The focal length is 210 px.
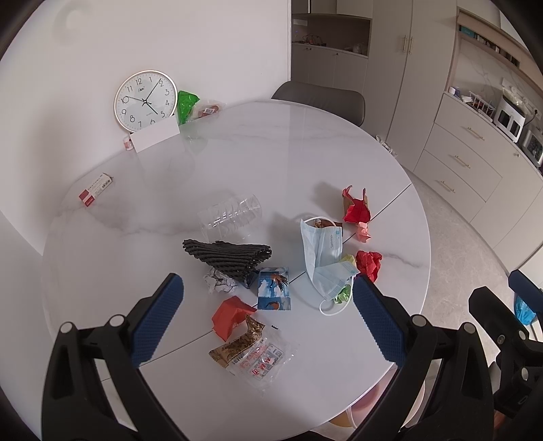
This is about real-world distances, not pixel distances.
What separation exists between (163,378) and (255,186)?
46.8 cm

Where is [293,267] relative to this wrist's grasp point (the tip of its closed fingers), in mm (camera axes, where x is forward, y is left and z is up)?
(245, -46, -51)

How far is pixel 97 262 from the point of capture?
376mm

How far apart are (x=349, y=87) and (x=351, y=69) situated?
0.703 ft

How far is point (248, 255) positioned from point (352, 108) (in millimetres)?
868

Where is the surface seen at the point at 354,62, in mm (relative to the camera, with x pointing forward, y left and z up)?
(1509, -862, 1574)

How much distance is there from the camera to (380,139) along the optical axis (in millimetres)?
1773

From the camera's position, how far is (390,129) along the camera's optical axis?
164.3cm

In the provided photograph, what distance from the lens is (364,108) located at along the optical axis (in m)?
0.80

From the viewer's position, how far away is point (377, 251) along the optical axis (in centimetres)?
38.5

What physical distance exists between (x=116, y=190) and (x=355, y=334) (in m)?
0.73

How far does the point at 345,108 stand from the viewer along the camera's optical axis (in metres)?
0.83

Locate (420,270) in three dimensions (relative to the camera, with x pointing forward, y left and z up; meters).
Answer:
(0.349, -0.324, -0.106)

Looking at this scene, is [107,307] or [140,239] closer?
[107,307]

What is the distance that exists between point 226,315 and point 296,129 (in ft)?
2.16

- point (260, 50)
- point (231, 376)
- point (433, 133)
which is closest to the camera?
point (231, 376)

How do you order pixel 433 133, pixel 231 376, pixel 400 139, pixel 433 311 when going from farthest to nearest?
pixel 400 139, pixel 433 133, pixel 433 311, pixel 231 376

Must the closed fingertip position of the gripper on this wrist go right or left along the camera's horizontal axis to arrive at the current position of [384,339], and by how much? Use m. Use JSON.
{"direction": "right", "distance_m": 0.051}

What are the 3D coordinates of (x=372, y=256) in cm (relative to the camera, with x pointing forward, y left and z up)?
(33.7, -18.7, -6.4)

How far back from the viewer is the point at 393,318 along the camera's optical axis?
0.222ft

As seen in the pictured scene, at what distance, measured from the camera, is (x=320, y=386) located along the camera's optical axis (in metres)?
0.24

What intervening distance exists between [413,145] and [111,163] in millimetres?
2209

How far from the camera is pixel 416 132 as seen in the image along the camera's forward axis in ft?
4.61

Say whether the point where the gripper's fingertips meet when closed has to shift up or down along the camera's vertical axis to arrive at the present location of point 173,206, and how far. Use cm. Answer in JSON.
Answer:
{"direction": "up", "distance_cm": 6.9}

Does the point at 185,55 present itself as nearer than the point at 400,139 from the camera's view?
Yes

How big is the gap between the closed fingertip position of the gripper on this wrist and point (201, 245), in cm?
22.7

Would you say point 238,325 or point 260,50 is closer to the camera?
point 238,325
